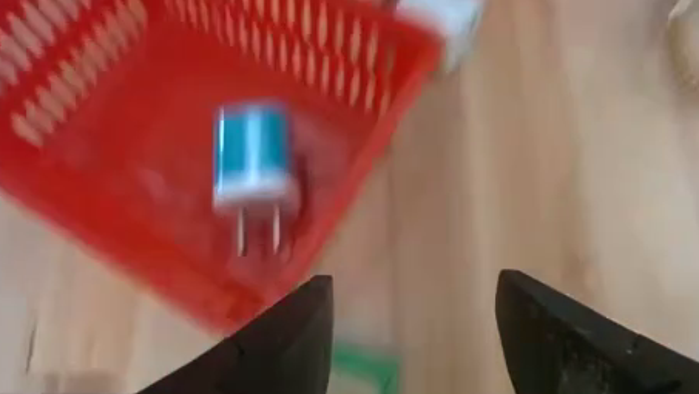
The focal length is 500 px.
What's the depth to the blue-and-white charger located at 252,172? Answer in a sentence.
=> From where the picture was taken, the blue-and-white charger located at 252,172 is about 0.173m away.
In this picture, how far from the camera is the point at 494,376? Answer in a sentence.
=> Looking through the camera, the point at 494,376 is about 0.173m away.
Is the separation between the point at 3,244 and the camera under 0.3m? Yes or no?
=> Yes.
